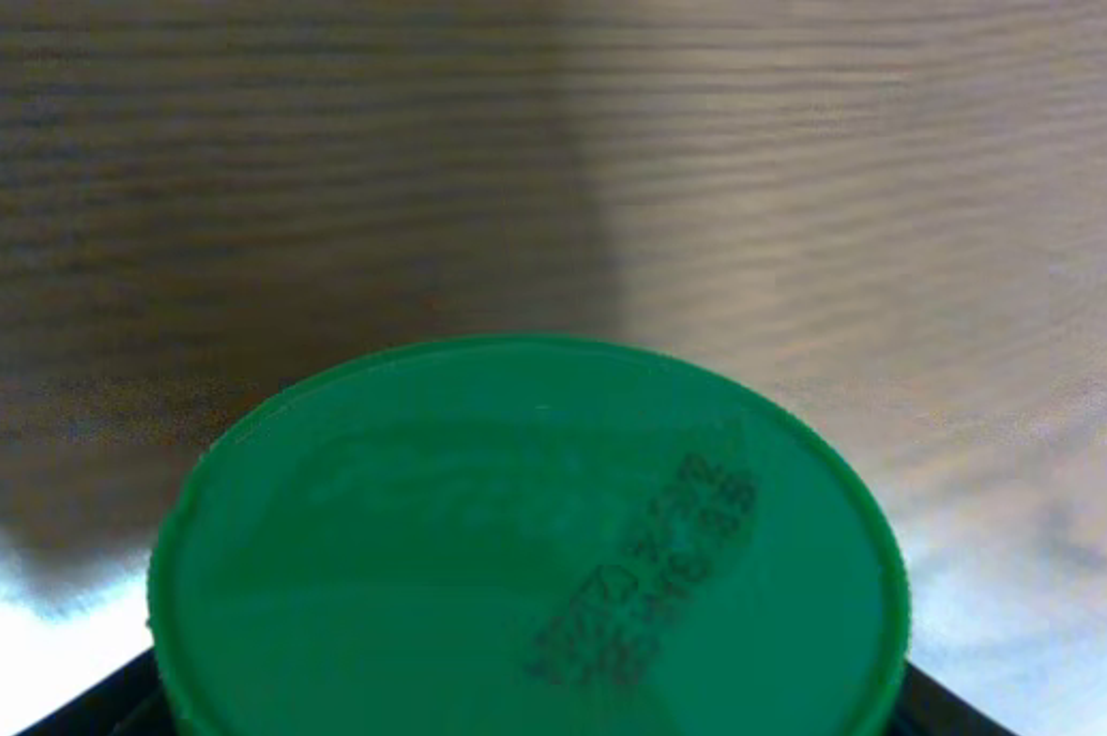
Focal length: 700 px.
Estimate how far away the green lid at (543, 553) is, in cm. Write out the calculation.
Actual span ≈ 7.3 cm
Opposite edges: (155, 553), (898, 553)
Apparent span = 898 - 155 = 743 px
Distance = focal length · actual span / apparent span = 700 · 7.3 / 743 = 6.9 cm
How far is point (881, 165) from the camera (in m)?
0.152
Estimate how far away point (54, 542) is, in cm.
9.8
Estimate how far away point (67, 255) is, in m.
0.092
